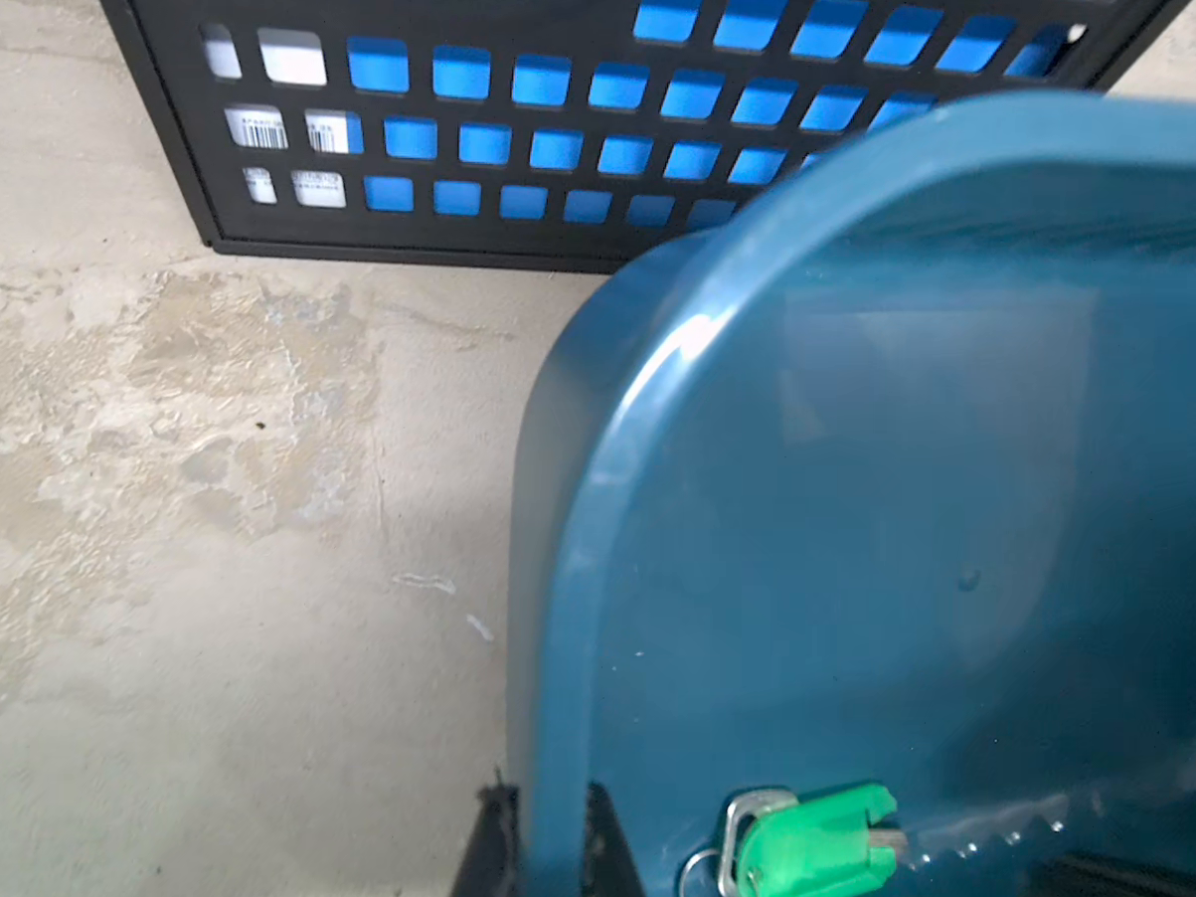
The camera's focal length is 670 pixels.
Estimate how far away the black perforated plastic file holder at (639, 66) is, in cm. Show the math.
True span: about 25.0 cm
Edge pixels: (129, 66), (1125, 66)
Span in pixels = 1125 - 129 = 996 px
Distance from the camera = focal length * true span / span in pixels = 670 * 25.0 / 996 = 16.8 cm
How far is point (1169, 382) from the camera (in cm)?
15.1
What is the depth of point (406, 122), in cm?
17.9
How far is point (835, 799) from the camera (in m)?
0.161
